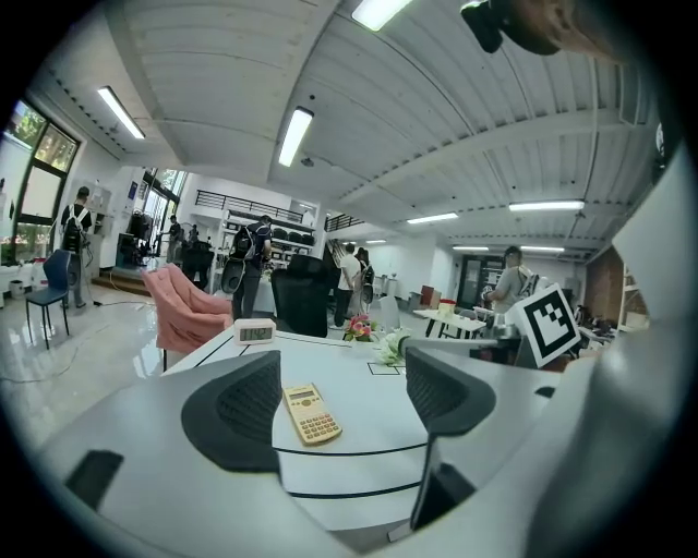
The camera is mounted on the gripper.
Relative to the camera, point (x=372, y=172) sits at a depth of 2.71 meters.
Point (x=345, y=155) is at a depth of 2.32 meters.
Point (x=221, y=164) lies at roughly 2.45 meters from the camera.
From where the picture was taken, point (x=480, y=186) is about 2.22 meters away.
From the lens, point (x=268, y=233) is about 2.06 meters away.
The scene depth at point (x=354, y=160) is 2.43 meters.
